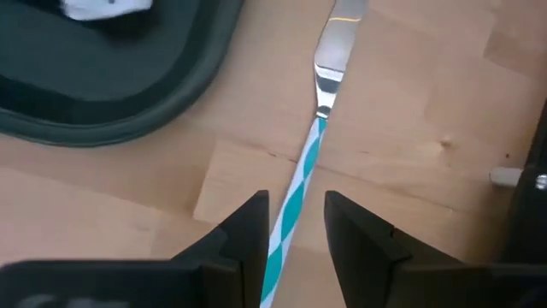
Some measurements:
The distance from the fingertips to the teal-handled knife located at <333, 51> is 80 millimeters.
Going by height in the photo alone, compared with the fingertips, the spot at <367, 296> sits lower.
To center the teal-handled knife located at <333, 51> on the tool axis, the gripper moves 20 millimeters right and 55 millimeters up.
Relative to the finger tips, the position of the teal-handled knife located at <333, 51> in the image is higher.
